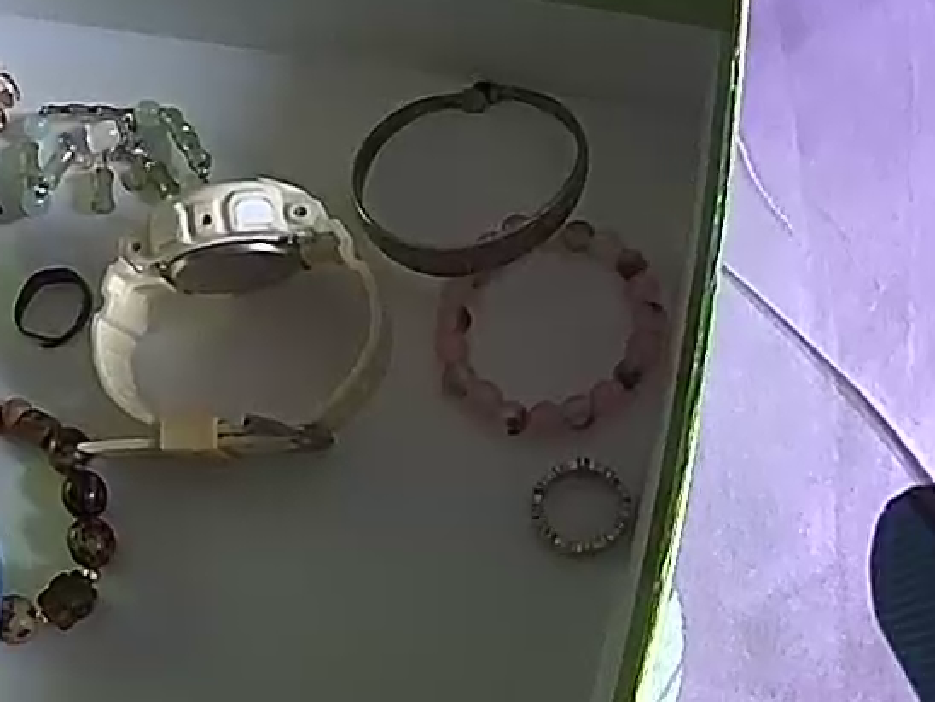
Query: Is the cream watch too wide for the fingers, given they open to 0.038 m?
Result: yes
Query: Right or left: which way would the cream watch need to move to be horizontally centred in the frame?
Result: right
